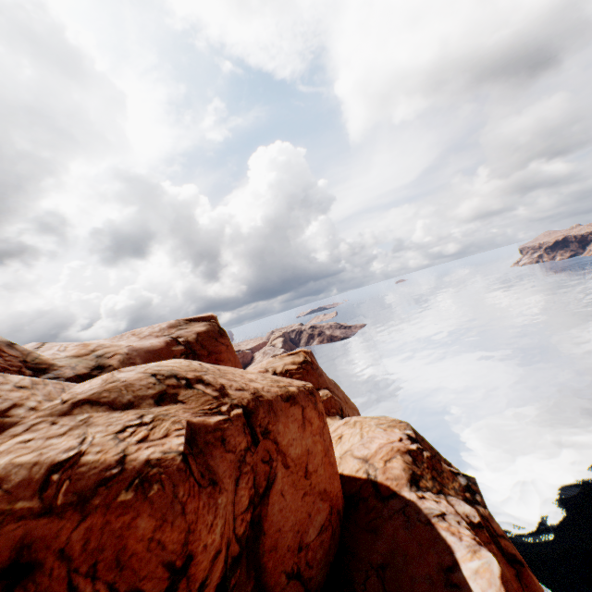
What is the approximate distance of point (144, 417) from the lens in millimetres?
11023

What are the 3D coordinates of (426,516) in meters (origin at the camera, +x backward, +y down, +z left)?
(-15.61, 11.63, -6.90)

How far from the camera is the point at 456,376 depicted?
209 feet

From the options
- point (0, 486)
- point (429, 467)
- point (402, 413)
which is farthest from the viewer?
point (402, 413)

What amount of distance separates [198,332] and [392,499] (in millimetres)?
16943

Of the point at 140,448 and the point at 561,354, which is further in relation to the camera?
the point at 561,354

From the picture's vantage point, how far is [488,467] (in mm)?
36562

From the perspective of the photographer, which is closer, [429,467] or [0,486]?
[0,486]

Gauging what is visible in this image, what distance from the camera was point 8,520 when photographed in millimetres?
7109

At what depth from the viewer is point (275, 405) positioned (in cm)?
1561

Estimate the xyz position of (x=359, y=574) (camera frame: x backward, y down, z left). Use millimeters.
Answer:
(-14438, 13603, -3091)

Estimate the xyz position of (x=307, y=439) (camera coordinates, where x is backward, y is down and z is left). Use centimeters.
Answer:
(-1647, 800, -64)

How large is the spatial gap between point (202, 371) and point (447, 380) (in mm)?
61977

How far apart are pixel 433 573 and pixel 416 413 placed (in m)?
44.3

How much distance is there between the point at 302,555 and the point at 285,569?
3.90 ft

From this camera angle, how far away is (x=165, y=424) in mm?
10633

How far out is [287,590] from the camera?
12555 millimetres

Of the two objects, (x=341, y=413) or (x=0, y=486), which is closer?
(x=0, y=486)

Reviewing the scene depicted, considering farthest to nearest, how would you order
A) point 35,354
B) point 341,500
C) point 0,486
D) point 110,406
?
point 341,500 → point 35,354 → point 110,406 → point 0,486

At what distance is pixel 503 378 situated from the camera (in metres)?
56.7

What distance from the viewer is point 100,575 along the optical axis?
24.0 feet

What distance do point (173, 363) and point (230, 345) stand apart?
8388 mm

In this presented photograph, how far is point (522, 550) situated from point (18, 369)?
39.8m
